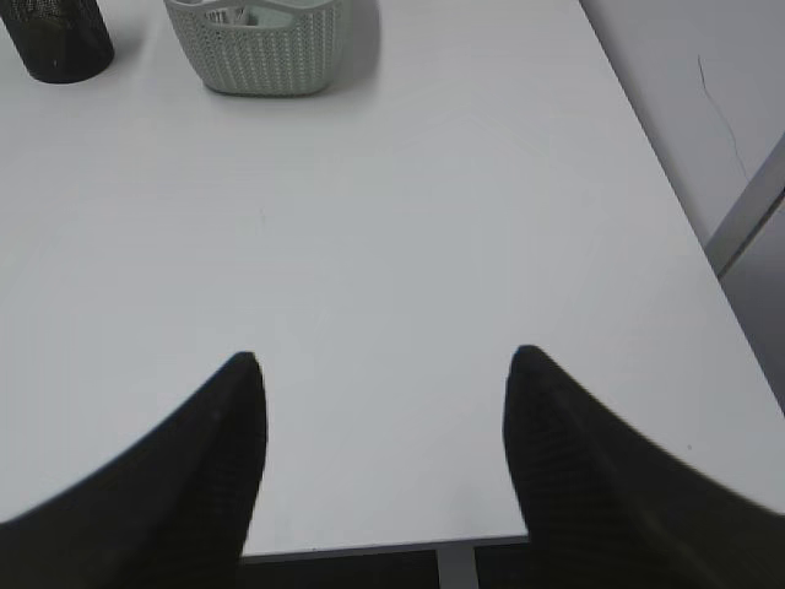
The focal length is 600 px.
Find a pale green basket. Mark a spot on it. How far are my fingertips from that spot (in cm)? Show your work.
Where the fingertips would meet: at (389, 398), depth ~ 12.1 cm
Pale green basket: at (260, 48), depth ~ 49.0 cm
Ahead = object depth - fingertip depth = 49.0 - 12.1 = 36.9 cm
Right of the fingertips ~ -10.8 cm
Down from the fingertips ~ -20.6 cm
Total distance = sqrt(ahead**2 + right**2 + down**2) = sqrt(36.9**2 + (-10.8)**2 + (-20.6)**2) = 43.6 cm
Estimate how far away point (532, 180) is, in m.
0.478
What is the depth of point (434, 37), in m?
0.595
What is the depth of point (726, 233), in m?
0.425
